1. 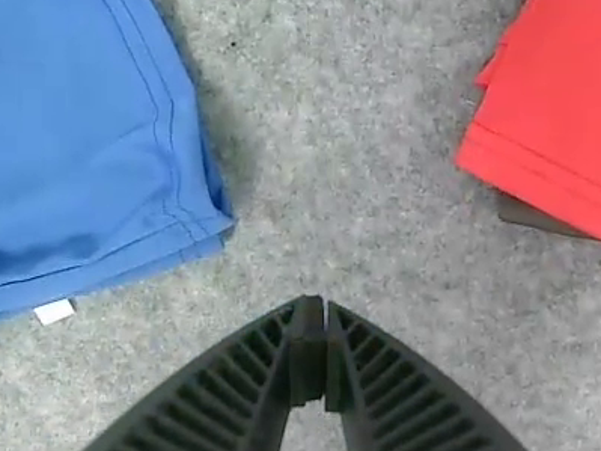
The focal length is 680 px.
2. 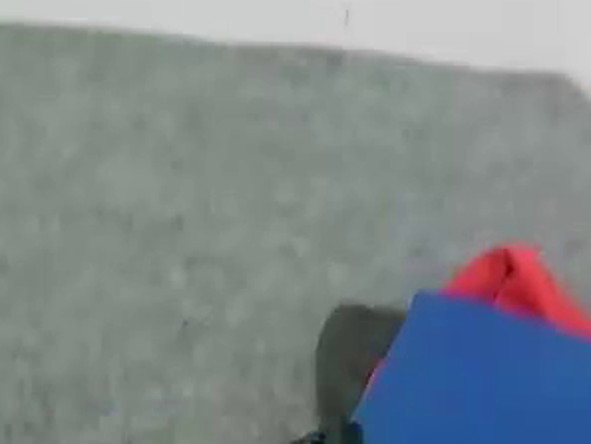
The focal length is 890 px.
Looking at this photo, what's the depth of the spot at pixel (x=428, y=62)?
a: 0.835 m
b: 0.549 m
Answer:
b
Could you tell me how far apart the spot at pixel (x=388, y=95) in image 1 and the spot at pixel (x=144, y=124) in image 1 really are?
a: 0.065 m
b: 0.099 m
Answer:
b
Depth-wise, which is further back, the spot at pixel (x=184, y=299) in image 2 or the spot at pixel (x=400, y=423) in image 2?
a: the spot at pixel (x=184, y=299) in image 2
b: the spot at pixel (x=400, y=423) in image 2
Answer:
a
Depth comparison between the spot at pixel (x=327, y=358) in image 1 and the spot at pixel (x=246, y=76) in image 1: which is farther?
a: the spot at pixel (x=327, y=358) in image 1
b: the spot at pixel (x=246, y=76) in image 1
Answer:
b
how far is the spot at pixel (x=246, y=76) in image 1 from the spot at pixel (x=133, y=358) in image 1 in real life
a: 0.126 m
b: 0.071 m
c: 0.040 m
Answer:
a
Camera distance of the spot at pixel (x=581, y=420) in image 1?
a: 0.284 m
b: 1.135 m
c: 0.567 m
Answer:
a
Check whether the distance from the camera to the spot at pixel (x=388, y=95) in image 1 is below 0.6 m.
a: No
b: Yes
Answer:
b
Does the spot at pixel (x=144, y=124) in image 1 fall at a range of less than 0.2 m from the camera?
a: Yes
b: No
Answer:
b
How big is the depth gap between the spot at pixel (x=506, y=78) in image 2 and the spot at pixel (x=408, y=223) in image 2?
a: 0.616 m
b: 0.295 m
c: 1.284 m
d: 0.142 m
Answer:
d
